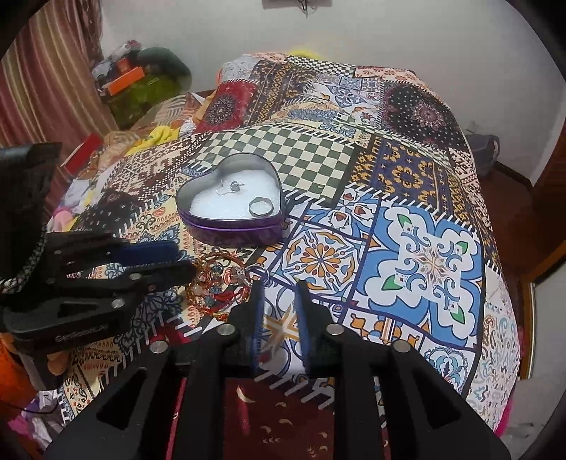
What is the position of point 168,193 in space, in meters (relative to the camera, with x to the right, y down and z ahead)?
(-0.140, -0.054, 0.259)

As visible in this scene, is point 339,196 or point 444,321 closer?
point 444,321

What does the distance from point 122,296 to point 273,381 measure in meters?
0.10

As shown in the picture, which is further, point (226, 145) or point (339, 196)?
point (226, 145)

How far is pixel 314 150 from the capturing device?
25.6 centimetres

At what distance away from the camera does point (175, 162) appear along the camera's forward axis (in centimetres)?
29.3

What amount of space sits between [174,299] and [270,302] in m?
0.08

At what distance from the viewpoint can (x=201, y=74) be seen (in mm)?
1290

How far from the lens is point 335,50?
93.1cm

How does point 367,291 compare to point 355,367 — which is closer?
point 355,367

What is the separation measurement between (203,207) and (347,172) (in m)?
0.16

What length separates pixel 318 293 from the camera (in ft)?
0.51

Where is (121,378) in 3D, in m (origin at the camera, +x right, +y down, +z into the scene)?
(-0.052, 0.049, 0.048)

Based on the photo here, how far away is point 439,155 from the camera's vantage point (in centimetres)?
35.6

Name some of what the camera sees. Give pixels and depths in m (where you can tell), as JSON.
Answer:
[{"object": "purple heart-shaped tin", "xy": [212, 235], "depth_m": 0.180}, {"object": "silver ring", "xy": [261, 207]}, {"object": "bedspread", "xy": [425, 248], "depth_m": 0.169}]

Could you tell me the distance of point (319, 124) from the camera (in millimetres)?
282

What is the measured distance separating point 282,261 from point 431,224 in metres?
0.16

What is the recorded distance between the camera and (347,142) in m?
0.26
